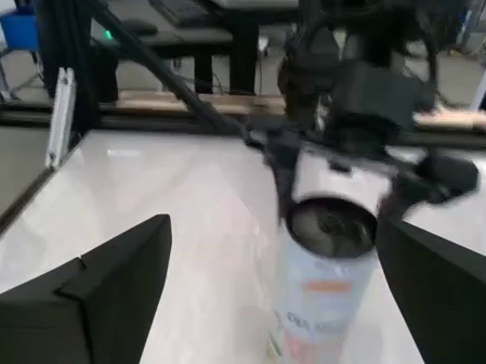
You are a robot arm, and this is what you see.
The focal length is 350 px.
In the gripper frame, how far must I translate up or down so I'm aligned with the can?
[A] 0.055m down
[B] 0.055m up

[A] 0.055m down

